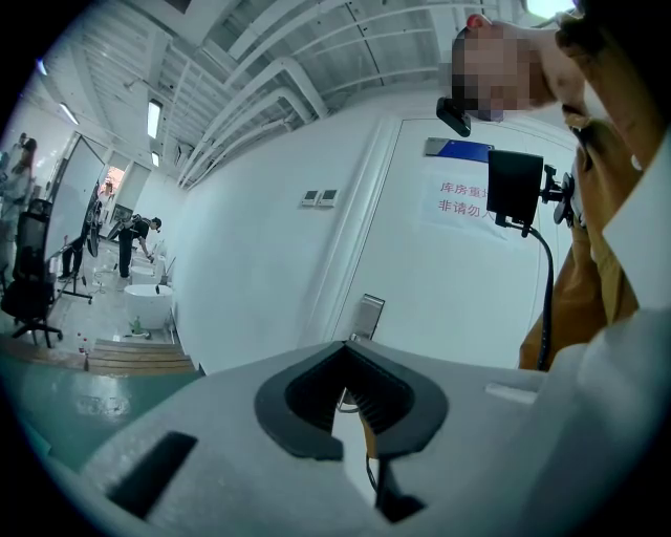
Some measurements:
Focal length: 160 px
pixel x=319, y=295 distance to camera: 595 millimeters
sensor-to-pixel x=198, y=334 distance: 1113 millimeters
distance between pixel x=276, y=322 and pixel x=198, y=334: 1139 millimeters
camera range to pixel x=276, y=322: 689 millimeters
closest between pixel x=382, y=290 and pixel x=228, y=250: pixel x=382, y=290
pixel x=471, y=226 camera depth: 415 millimeters
